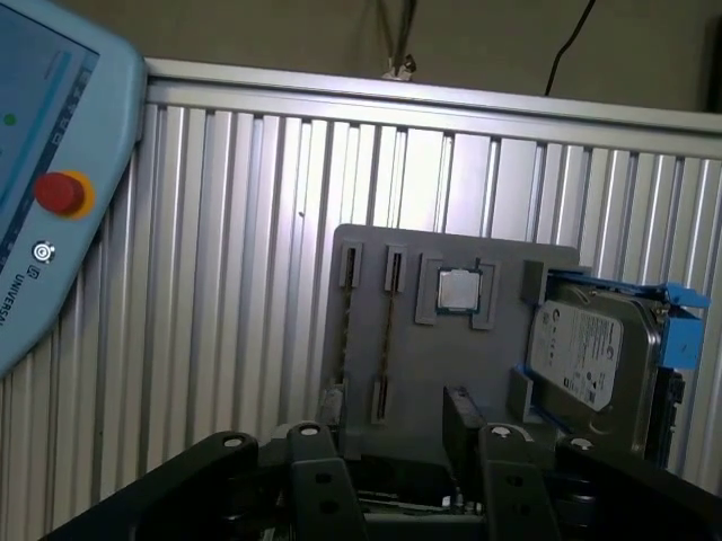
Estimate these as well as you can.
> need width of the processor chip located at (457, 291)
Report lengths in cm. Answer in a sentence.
The width of the processor chip located at (457, 291) is 4 cm.
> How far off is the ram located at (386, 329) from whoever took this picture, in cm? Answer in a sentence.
The distance between the lens and the ram located at (386, 329) is 37 cm.
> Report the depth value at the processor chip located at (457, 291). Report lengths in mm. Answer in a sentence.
The processor chip located at (457, 291) lies at roughly 362 mm from the camera.
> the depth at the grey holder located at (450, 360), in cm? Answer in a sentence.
The camera sees the grey holder located at (450, 360) at a depth of 38 cm.
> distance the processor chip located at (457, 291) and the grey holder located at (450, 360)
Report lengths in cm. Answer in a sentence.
In the real scene, the processor chip located at (457, 291) and the grey holder located at (450, 360) are separated by 6 cm, point to point.
